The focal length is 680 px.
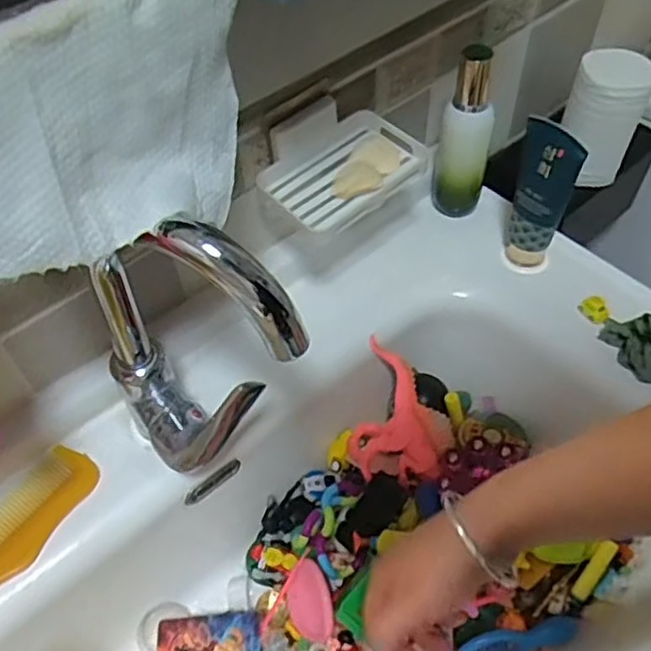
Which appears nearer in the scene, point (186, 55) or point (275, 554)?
point (186, 55)

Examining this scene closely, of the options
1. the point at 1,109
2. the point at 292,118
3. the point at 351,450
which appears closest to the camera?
the point at 1,109

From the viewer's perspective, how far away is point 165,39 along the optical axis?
0.310 meters

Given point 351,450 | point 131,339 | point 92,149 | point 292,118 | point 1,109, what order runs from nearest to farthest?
point 1,109 → point 92,149 → point 131,339 → point 292,118 → point 351,450

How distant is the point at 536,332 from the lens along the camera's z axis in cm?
60.9

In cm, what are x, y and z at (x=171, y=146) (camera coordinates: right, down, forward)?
(-7.9, -9.1, 34.5)

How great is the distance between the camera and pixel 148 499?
1.736 ft

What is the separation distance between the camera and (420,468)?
589 mm

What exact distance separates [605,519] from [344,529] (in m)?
0.262

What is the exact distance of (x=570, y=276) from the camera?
627mm

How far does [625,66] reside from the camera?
0.682 metres

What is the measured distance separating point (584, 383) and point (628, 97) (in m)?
0.307

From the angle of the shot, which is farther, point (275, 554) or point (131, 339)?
point (275, 554)

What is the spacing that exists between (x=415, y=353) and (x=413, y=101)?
0.241 m

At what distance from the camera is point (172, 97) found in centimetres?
32.8

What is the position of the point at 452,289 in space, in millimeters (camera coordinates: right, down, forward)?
(119, -34, 634)

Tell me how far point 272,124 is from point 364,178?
8.5 cm

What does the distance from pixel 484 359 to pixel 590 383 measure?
0.095 metres

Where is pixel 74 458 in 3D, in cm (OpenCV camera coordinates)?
(-19.9, 10.6, 53.5)

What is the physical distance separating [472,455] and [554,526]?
210 millimetres

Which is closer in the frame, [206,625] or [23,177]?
[23,177]

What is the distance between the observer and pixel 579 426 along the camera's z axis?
58.7cm

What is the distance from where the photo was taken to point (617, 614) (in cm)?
52.8
